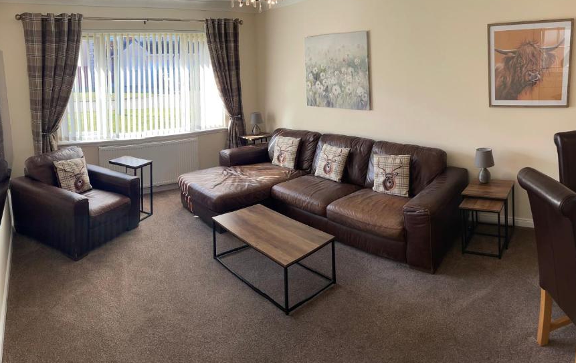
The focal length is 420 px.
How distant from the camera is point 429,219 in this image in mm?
3140

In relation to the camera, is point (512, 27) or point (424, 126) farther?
point (424, 126)

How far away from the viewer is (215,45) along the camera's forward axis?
5.71m

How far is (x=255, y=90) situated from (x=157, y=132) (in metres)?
1.58

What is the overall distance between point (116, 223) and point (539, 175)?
360 cm

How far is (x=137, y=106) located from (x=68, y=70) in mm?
888

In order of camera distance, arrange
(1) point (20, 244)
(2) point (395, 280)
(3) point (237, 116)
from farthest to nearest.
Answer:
(3) point (237, 116) → (1) point (20, 244) → (2) point (395, 280)

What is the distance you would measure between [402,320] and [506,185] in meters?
1.79

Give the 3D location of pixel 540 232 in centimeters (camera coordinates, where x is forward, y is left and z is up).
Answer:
(210, -127, -25)

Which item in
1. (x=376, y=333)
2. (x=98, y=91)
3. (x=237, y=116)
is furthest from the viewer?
(x=237, y=116)

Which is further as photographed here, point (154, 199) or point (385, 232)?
point (154, 199)

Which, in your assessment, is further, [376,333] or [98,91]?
[98,91]

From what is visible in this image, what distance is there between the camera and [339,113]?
200 inches

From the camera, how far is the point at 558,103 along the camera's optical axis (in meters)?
3.51

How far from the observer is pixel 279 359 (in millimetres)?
2393

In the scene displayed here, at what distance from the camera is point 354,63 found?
15.5 feet

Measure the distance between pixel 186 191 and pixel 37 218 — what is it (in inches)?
55.1

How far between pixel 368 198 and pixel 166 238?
6.50ft

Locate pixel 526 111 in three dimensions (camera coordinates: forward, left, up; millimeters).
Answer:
(3683, -2112, 622)

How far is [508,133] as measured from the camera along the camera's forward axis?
3.81 meters

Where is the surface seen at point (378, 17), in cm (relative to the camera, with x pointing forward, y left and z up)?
(441, -96, 174)

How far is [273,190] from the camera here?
4417mm

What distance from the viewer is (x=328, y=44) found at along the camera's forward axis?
4986 millimetres
